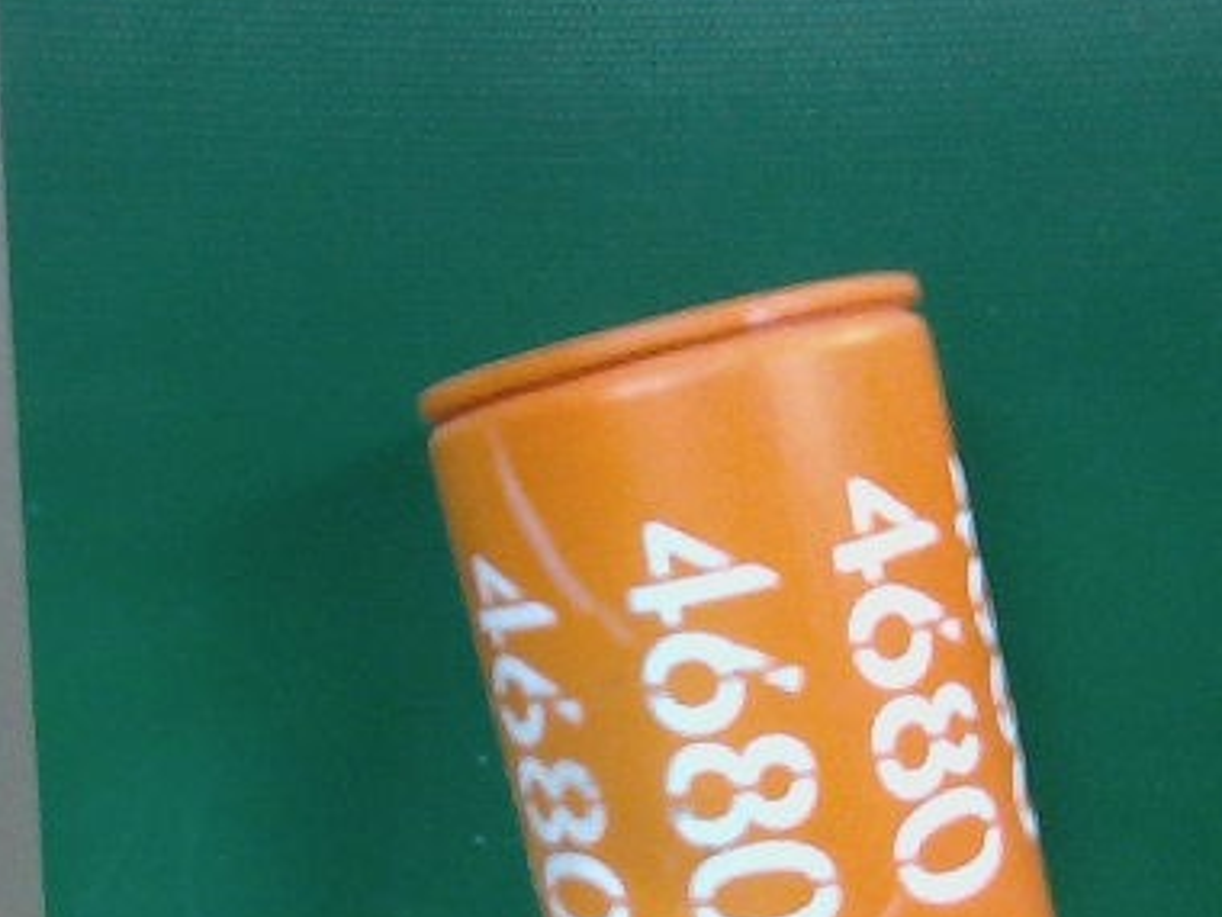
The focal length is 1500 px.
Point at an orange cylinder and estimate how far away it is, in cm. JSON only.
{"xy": [715, 529], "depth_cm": 11.7}
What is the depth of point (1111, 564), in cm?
15.5
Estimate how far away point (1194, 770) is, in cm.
15.8
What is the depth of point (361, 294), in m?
0.15
